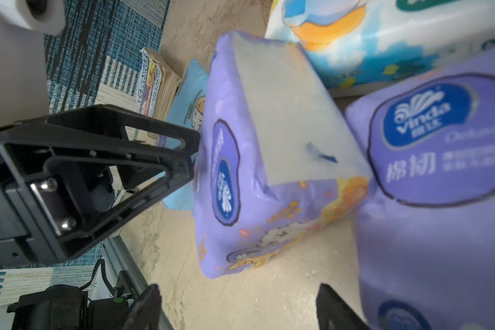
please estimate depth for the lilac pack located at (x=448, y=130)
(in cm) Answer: 7.1 cm
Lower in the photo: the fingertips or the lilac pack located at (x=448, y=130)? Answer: The fingertips
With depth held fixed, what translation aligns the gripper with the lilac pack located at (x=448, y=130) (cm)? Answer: Right 6.9 cm, up 7.0 cm
